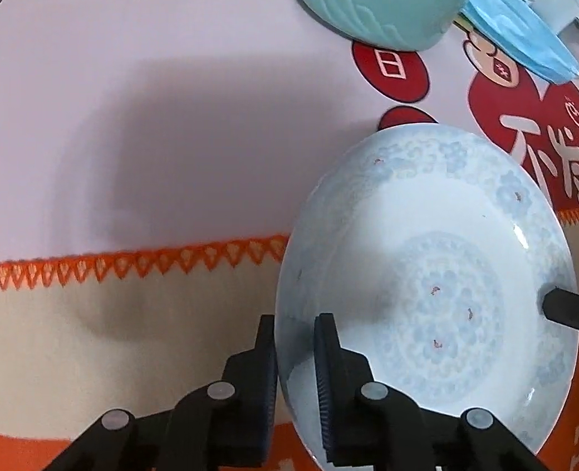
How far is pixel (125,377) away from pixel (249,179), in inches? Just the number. 3.9
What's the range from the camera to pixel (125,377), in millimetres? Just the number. 118
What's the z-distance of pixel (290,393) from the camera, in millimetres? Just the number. 104
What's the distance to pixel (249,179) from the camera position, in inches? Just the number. 5.9
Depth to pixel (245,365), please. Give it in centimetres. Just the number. 9.0
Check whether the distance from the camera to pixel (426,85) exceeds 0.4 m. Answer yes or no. No
